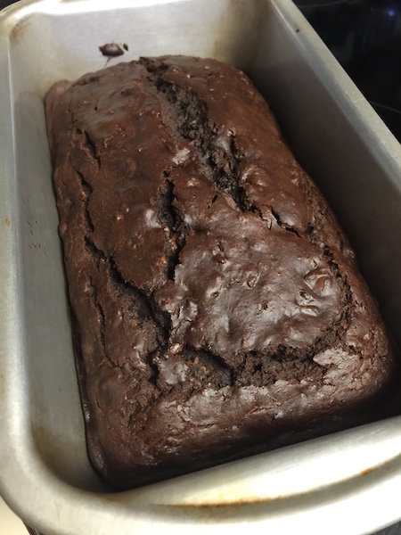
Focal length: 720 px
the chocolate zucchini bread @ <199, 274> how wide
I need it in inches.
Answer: 4.6 inches.
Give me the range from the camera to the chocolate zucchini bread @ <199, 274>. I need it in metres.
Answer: 0.295 metres.
